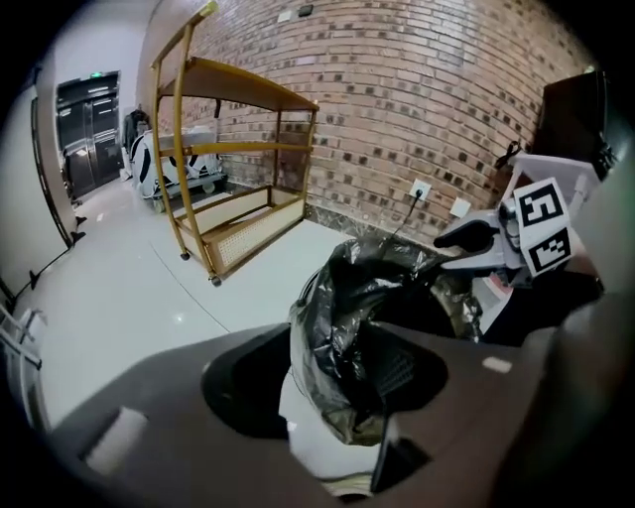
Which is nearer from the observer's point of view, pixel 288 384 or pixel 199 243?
pixel 288 384

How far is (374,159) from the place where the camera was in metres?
0.672

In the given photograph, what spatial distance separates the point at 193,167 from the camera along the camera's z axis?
2.800 ft

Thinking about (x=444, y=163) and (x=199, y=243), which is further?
(x=444, y=163)

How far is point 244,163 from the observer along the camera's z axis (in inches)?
38.86

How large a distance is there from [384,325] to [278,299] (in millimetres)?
487

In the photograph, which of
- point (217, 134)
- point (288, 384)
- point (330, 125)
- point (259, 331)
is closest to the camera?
point (259, 331)

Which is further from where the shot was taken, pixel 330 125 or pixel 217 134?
pixel 217 134

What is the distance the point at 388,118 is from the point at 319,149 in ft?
1.289

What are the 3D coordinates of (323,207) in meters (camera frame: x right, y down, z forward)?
(0.014, -0.278, 0.920)

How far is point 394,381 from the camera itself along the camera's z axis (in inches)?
2.16

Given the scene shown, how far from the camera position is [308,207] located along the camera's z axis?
0.959 metres

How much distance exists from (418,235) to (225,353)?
0.947 meters

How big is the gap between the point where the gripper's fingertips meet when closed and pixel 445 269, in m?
0.194

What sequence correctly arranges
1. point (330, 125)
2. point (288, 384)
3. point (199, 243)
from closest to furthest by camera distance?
point (288, 384), point (199, 243), point (330, 125)

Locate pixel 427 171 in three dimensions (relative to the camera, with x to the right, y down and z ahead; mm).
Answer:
(514, -396, 594)

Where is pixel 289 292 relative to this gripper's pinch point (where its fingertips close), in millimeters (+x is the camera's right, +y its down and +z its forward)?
(-128, 96, 429)

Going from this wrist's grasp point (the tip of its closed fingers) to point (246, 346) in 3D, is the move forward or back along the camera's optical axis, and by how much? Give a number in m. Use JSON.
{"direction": "back", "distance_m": 0.058}

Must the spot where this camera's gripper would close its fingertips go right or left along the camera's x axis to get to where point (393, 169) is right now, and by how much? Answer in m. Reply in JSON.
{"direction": "right", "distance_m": 0.353}

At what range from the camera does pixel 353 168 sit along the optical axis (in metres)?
0.739

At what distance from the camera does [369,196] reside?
2.578 feet

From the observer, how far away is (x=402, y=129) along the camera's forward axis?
542 mm

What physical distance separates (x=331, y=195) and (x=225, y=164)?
100.2cm

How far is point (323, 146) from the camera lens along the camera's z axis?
2.404ft

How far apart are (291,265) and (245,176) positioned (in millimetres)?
906

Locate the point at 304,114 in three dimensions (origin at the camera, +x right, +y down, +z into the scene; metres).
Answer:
(-0.099, -0.777, 0.670)

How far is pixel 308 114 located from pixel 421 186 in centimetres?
72.1
